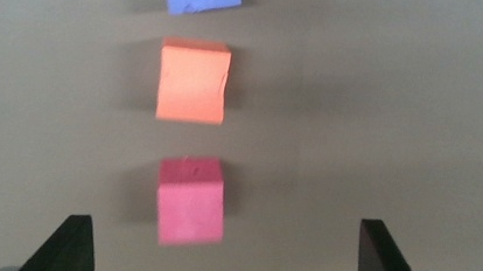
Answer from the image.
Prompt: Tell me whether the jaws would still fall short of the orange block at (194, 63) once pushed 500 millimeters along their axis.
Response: No.

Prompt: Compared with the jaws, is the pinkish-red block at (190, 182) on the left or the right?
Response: Confirmed: left.

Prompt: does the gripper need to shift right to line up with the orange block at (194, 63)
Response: No.

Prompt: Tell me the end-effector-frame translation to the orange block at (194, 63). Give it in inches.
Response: The fingertips will meet the orange block at (194, 63) after a gripper-frame move of 1.7 inches left, 2.0 inches up and 9.4 inches forward.

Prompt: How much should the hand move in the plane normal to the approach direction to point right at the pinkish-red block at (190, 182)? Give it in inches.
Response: Move the gripper 2.0 inches left and 2.4 inches down.

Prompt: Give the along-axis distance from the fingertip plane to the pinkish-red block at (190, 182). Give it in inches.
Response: Around 10.0 inches forward.

